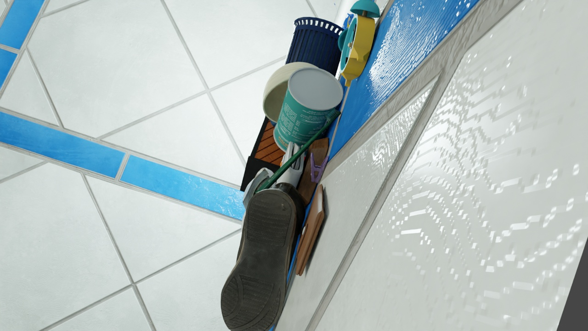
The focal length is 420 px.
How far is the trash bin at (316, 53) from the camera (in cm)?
99.6
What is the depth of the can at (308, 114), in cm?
79.4
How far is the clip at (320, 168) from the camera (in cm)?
66.0
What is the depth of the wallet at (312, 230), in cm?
54.2
